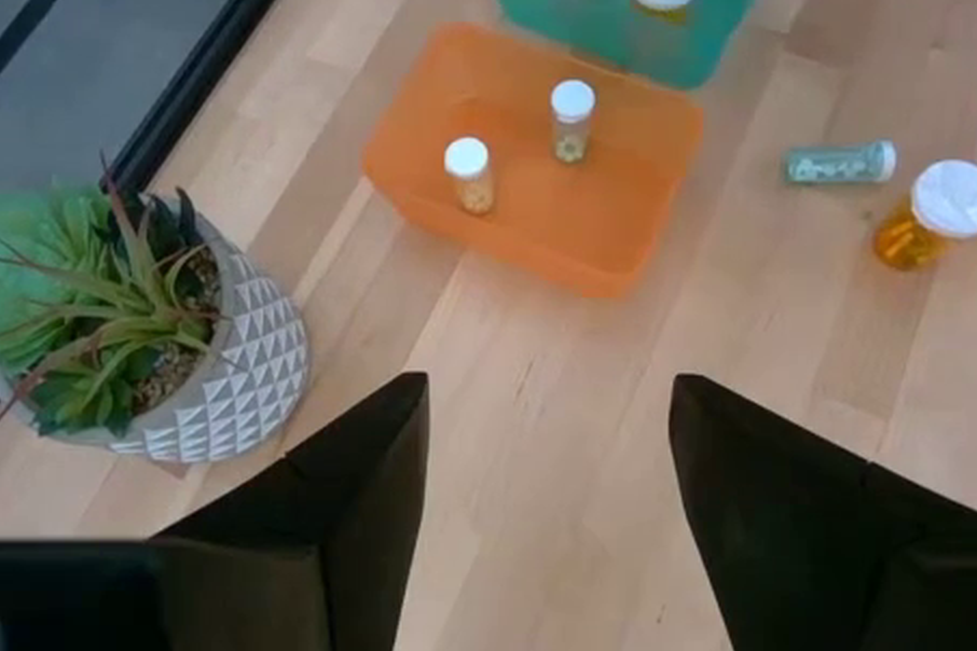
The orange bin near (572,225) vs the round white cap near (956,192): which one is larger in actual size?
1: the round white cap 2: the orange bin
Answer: 2
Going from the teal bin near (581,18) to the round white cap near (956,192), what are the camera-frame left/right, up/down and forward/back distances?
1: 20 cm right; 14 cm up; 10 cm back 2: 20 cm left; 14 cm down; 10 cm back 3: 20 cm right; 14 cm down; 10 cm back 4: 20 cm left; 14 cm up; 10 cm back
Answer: 3
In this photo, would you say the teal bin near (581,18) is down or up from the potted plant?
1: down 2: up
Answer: 2
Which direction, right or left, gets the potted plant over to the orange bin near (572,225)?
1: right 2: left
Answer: 1
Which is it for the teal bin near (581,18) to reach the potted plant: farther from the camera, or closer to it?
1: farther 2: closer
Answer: 2
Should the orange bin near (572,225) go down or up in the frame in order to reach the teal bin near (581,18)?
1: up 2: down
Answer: 1
